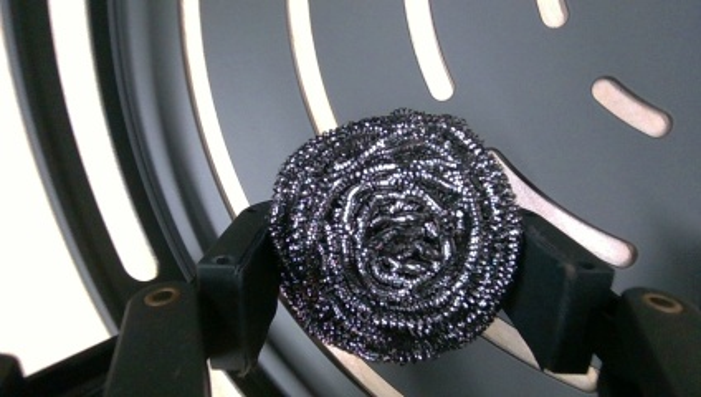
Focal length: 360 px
> Depth of the spot at (376, 40) from the viewer?
Somewhere near 4.8 in.
> Depth of the steel wool scourer at (397, 247) from the viewer?
Somewhere near 2.5 in.
> Depth of the spot at (543, 73) from the viewer?
Somewhere near 4.5 in.
> Depth of the spot at (450, 105) from the viewer?
Somewhere near 4.7 in.
> Depth of the spot at (485, 101) from the viewer?
Somewhere near 4.6 in.
> Depth of the spot at (167, 32) from the viewer?
Somewhere near 5.2 in.
> The spot at (405, 315) — depth?
I'd say 2.6 in.
